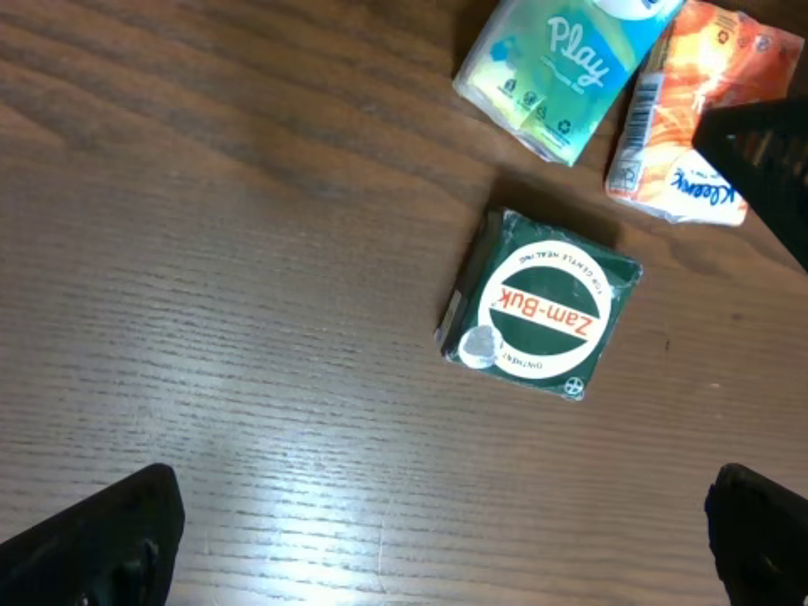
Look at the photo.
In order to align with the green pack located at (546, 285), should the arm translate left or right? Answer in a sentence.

Aligning the TCP with the green pack located at (546, 285) requires a shift to the right.

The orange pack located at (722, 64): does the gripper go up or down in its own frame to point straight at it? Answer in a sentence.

In the gripper frame, pointing straight at the orange pack located at (722, 64) requires the gripper to move up.

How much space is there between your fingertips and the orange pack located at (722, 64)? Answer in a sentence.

The orange pack located at (722, 64) is located 19.1 cm from the end effector's fingertips.

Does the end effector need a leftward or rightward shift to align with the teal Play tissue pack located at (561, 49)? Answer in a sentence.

To center on the teal Play tissue pack located at (561, 49), the arm must translate right.

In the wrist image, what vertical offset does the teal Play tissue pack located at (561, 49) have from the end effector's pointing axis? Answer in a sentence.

Aligning the fingers with the teal Play tissue pack located at (561, 49), as seen in the wrist camera, takes a vertical move of 6.9 cm up.

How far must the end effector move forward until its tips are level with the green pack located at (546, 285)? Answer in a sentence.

For the fingertips to be even with the green pack located at (546, 285), the arm must advance 11.7 cm.

